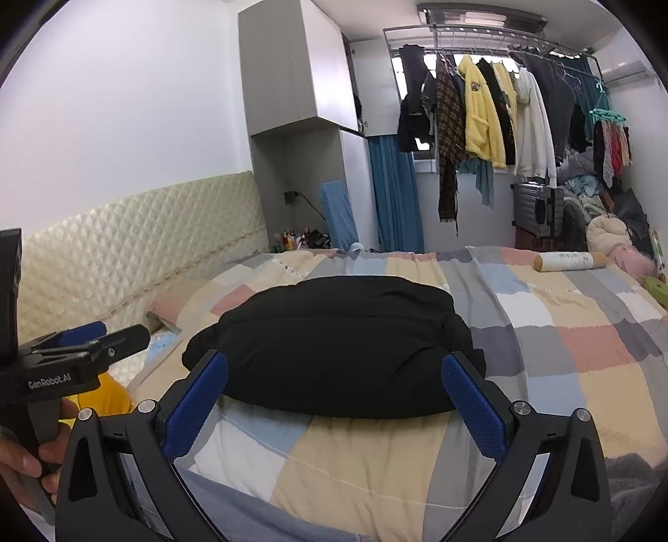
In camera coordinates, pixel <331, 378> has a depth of 35.7 cm.
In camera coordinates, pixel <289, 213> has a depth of 173.7 cm.
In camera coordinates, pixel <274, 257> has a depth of 108.2 cm.
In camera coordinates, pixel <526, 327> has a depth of 49.4 cm.
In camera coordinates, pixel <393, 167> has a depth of 209.4 cm.
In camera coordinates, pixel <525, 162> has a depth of 116.8 cm.
